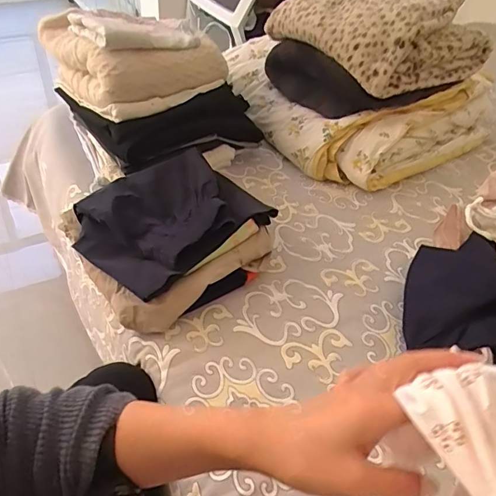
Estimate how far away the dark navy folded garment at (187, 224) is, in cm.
74.2
